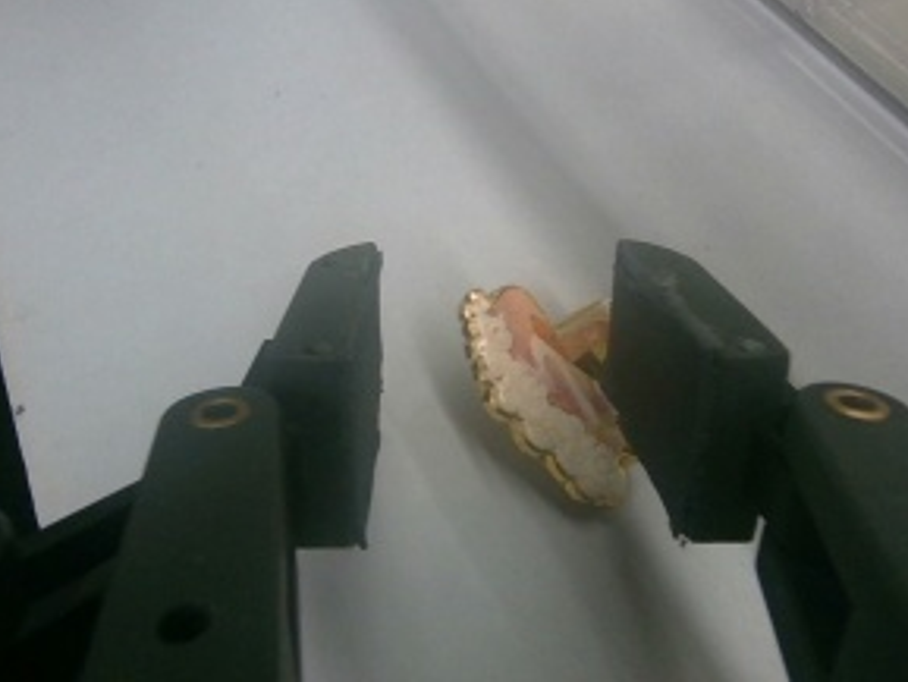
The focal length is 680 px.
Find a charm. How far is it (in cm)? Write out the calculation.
Location: (535, 359)
Edges: (533, 297), (564, 489)
Span in the image = √((564 - 533)² + (489 - 297)²) = 194 px
True span ≈ 3.0 cm
Depth = focal length × true span / span in the image = 680 × 3.0 / 194 = 10.5 cm
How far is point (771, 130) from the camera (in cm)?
13.6
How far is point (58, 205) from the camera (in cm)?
13.8
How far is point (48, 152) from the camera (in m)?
0.145
